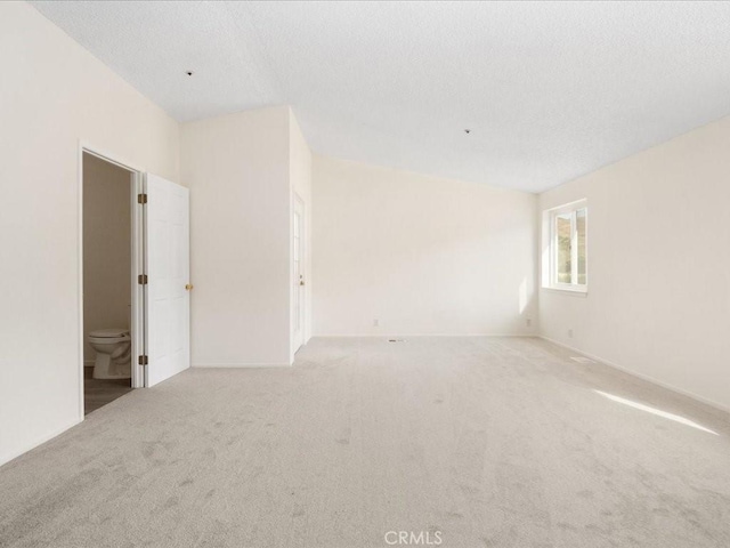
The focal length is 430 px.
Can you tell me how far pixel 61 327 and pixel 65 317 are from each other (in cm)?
7

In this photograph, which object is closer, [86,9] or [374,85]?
[86,9]

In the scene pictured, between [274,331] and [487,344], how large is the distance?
325 cm

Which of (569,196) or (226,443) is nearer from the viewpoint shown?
(226,443)

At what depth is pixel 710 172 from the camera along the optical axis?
3568 millimetres

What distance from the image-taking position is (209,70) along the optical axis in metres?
3.79

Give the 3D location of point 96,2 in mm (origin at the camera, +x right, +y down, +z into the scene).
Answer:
(-1683, -1698, 2688)

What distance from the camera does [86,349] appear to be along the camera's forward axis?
489 centimetres

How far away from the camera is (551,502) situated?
6.61ft

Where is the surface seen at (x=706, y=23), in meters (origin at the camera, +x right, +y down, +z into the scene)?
(1.84, -1.35, 2.31)

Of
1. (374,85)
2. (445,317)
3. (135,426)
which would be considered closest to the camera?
(135,426)

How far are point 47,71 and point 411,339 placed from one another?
5423mm

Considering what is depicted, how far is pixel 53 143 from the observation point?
2.83 m

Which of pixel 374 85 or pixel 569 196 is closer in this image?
pixel 374 85

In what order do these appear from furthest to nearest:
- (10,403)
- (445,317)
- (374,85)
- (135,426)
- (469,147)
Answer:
(445,317) > (469,147) > (374,85) > (135,426) > (10,403)

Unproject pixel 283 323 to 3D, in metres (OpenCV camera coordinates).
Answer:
(-0.92, 0.56, 4.83)

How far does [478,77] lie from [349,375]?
303 centimetres

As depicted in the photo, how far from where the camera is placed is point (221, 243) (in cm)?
482

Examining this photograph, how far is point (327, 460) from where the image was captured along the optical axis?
246cm

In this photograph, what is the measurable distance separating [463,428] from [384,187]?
4.88 metres

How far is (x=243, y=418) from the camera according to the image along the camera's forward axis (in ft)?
10.4

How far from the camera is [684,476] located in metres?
2.27

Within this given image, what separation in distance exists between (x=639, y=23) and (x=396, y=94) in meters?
2.07
